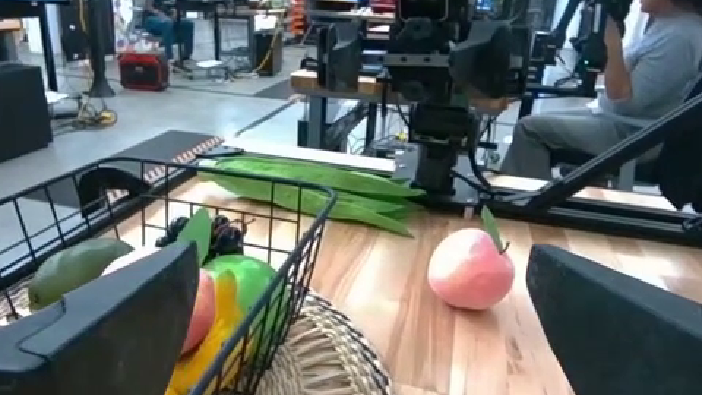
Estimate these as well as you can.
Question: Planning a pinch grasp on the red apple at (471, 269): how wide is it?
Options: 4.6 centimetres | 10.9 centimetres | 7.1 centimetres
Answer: 7.1 centimetres

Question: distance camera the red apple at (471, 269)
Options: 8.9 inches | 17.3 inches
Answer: 17.3 inches

